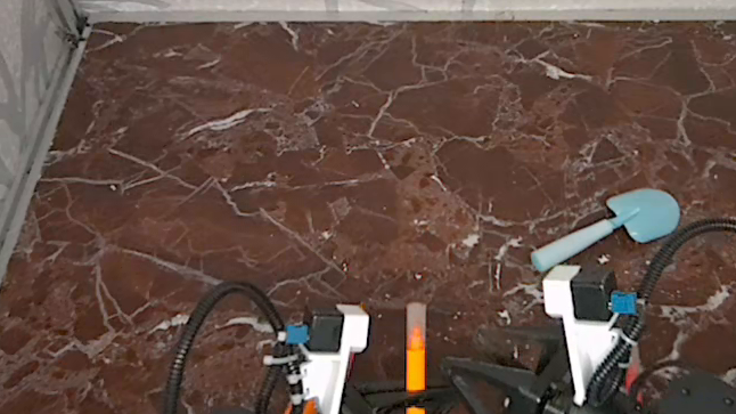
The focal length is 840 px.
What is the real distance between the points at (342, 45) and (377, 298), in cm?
40.2
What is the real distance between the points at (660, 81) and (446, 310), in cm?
46.0
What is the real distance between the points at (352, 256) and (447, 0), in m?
0.445
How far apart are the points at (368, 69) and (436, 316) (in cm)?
38.6
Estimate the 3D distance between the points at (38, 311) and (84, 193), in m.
0.160
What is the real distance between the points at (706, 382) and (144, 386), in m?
0.622
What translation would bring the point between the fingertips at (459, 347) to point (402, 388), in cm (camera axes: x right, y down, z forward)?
-4.6, 4.5, 3.4
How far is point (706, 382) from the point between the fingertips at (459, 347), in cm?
20.2
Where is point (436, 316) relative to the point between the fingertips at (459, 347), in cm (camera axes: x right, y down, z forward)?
-1.7, 5.0, 27.6
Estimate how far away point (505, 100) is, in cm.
114.5
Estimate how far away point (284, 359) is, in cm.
65.0
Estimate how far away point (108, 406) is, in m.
0.878
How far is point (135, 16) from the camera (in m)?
1.270
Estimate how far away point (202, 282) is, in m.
0.974
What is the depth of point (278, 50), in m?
1.211
